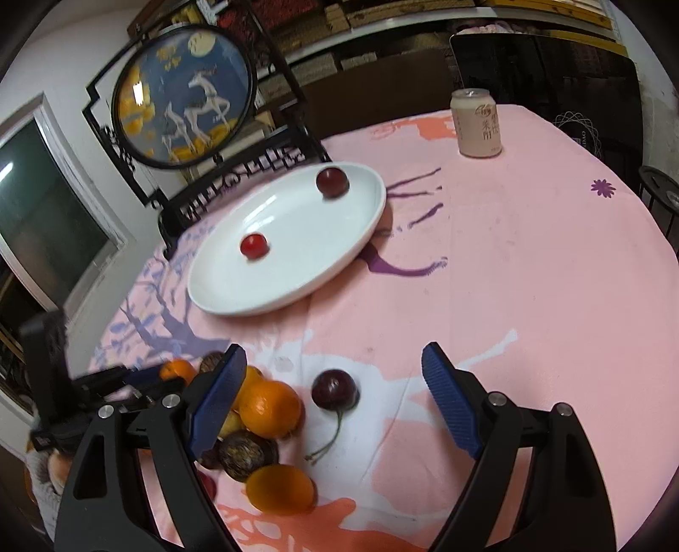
Find the distance between the spot at (294,249) and the camera. Report lengths in inches.
=> 11 in.
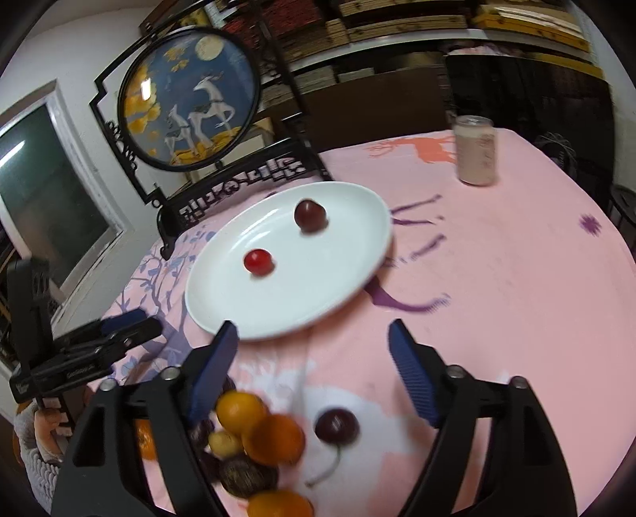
Find the distance between the spot at (520,287) and the camera. Report lengths in inches.
=> 6 in.
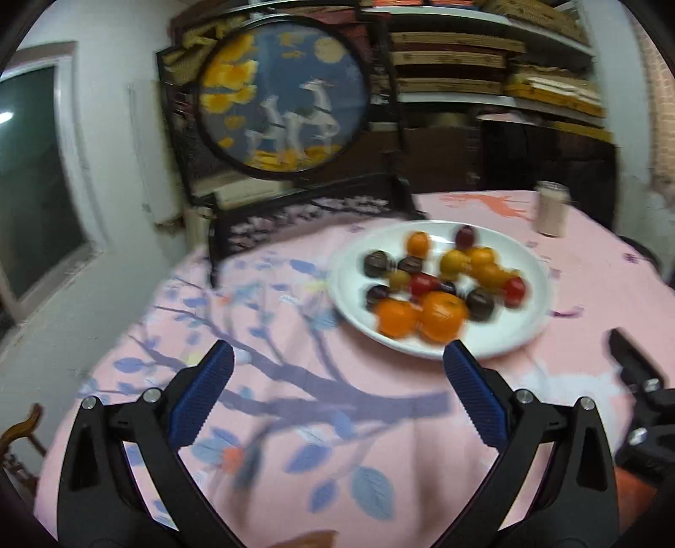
Find the distance between the spot at (292,300) and the camera. Report lengths in inches.
=> 12 in.
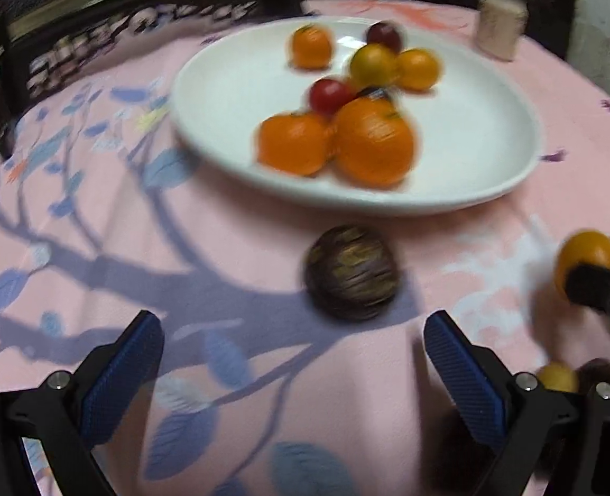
Find the distance between the spot at (495,333) and the camera. Report lengths in inches.
=> 5 in.
